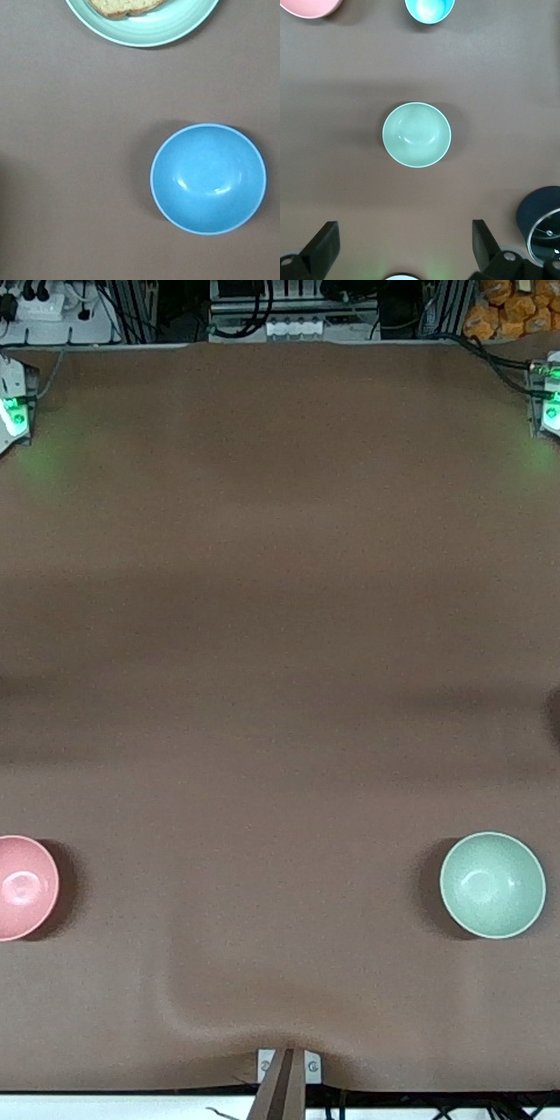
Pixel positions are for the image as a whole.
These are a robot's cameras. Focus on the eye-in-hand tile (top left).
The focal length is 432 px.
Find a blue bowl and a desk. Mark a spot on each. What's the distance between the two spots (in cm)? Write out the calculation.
Blue bowl: at (208, 179), depth: about 55.3 cm
Desk: at (40, 84), depth: about 54.0 cm
Gap in the image plane: about 24.3 cm
Depth gap = 55.3 - 54.0 = 1.3 cm
Total distance = sqrt(gap in the image plane^2 + depth gap^2) = sqrt(24.3^2 + 1.3^2) = 24.3 cm
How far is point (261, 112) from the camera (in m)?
0.54
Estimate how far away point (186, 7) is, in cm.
49.8
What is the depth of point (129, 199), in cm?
57.4
